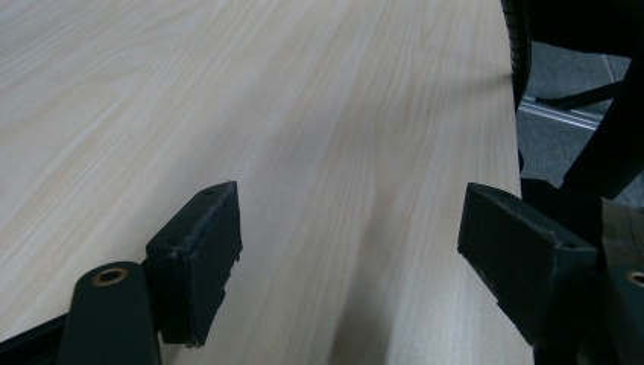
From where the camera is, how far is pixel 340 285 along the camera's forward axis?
0.14 m

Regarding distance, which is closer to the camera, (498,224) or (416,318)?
(498,224)

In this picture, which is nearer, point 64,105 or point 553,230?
point 553,230

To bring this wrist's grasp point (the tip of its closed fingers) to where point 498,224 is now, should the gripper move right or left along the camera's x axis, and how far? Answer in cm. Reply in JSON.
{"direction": "right", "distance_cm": 3.4}

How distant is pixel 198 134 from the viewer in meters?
0.18

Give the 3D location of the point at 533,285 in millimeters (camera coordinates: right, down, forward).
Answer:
(46, 22, 71)

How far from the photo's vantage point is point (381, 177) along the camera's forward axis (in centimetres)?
17.1

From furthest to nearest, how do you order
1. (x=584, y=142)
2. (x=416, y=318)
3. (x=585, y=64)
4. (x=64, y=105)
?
(x=585, y=64) > (x=584, y=142) > (x=64, y=105) > (x=416, y=318)

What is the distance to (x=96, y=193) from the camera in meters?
0.15

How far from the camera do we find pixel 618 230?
0.24 m

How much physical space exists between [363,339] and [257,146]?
106 millimetres

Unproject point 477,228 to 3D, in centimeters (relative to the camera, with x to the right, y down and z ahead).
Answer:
(4.4, 1.3, 9.1)

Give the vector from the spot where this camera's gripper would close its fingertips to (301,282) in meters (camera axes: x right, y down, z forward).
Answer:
(-0.018, 0.034, 0.022)

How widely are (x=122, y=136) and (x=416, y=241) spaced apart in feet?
0.52

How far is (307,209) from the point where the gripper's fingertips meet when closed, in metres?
0.05

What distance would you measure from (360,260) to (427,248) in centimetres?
3.2

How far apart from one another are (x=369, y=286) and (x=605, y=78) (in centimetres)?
181.2

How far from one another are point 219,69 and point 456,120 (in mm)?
152

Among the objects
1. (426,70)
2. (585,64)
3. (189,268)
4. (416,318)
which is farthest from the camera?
(585,64)

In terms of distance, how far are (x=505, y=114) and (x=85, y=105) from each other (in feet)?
0.82

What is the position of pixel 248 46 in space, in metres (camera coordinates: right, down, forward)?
(-0.050, -0.094, 0.228)

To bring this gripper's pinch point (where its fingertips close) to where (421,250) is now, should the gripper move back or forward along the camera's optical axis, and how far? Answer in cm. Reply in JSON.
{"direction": "forward", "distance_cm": 3.6}

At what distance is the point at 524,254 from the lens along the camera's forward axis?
0.242ft

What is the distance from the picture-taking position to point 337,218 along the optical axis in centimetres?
15.4

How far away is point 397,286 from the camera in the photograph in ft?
0.45

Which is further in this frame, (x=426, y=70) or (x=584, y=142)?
(x=584, y=142)

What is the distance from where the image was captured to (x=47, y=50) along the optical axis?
0.21 m
